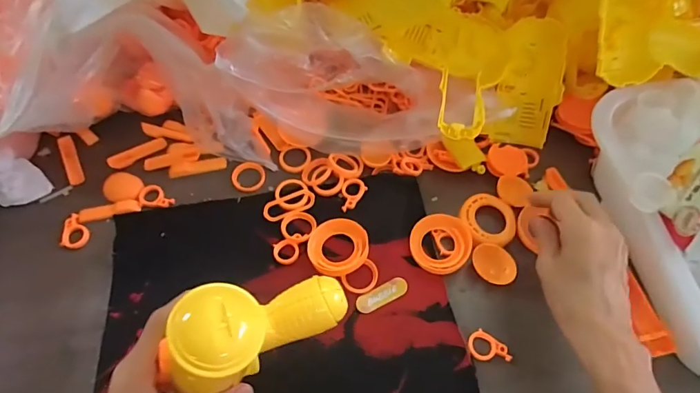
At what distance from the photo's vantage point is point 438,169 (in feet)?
1.53

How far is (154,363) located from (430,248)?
0.855ft

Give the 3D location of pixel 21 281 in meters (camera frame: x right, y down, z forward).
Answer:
(-0.315, 0.082, 0.411)

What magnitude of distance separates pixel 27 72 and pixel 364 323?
0.36 meters

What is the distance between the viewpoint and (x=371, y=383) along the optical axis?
36.8 cm

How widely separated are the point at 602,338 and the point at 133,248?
16.17 inches

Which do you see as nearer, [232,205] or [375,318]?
[375,318]

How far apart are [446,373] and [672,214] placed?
224 millimetres

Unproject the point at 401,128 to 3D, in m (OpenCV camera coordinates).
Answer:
(0.054, -0.072, 0.455)

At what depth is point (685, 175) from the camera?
344 millimetres

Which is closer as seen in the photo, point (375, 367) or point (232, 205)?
point (375, 367)

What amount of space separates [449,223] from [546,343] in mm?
136

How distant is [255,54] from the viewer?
38.6cm

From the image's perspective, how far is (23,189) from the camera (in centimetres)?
45.2

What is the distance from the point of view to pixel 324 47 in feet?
1.34

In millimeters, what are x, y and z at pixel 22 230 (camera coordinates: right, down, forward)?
(-337, 35, 442)

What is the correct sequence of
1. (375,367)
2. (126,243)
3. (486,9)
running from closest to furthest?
(375,367), (126,243), (486,9)

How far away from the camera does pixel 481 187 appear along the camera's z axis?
0.45 m

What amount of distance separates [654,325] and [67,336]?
52.5 cm

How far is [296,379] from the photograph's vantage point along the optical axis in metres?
0.36

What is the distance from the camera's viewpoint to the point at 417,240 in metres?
0.42

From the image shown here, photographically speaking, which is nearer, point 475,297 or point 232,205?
point 475,297

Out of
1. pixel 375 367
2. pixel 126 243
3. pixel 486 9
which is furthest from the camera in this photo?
pixel 486 9
